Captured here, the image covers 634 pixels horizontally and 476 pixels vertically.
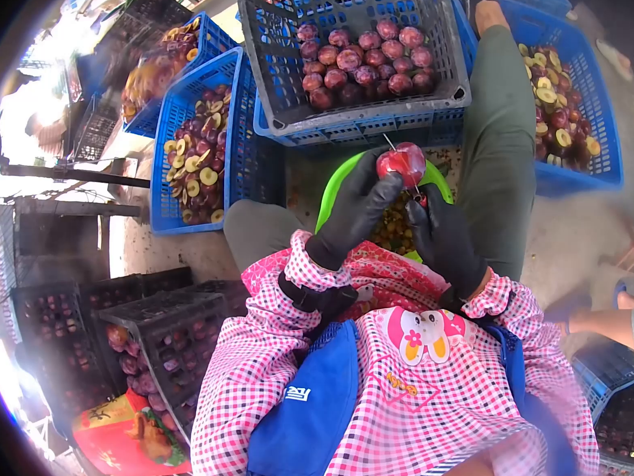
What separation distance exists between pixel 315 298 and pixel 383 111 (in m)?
0.307

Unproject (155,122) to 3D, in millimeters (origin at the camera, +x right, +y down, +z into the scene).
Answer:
(-718, -489, 823)

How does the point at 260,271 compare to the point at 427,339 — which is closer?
the point at 427,339

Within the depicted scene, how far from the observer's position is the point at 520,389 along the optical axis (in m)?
0.144

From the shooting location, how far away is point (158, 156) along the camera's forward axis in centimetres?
69.8

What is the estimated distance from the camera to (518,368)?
0.168m

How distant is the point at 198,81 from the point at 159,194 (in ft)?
1.405

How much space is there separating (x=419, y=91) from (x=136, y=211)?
1.393 meters

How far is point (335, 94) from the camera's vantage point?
505 mm

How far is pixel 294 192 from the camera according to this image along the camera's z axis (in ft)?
2.751

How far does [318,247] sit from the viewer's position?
1.000 ft

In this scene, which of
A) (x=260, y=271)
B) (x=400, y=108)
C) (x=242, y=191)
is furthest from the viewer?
(x=242, y=191)

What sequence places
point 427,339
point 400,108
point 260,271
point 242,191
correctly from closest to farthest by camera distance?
point 427,339 < point 400,108 < point 260,271 < point 242,191

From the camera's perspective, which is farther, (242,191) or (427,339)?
(242,191)

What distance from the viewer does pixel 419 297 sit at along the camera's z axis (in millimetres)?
343

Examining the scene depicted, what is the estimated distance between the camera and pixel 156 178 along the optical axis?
69.9 cm

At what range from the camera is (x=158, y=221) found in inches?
27.75

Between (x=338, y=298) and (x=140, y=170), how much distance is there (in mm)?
1465

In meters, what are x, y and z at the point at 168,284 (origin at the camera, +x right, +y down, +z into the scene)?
(-0.621, 0.184, 0.889)

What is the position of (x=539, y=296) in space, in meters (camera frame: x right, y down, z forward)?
(0.712, 0.189, 0.553)

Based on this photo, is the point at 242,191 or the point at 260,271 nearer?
the point at 260,271

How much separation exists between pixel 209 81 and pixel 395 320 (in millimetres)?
939

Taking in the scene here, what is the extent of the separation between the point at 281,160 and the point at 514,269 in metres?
0.737
